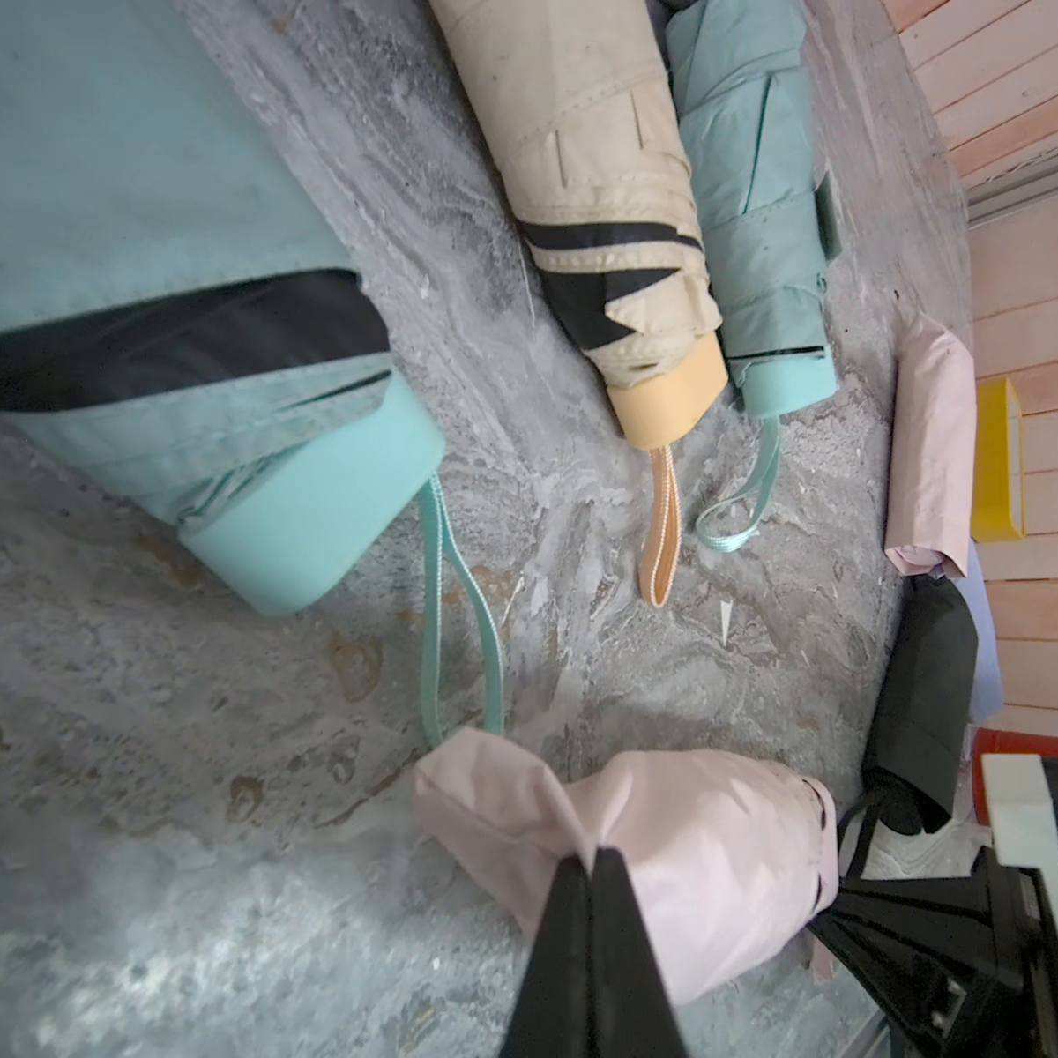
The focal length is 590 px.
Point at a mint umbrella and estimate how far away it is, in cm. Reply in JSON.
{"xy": [33, 200], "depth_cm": 7.9}
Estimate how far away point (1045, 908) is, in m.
0.212
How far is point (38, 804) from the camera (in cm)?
10.1
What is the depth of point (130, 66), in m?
0.086
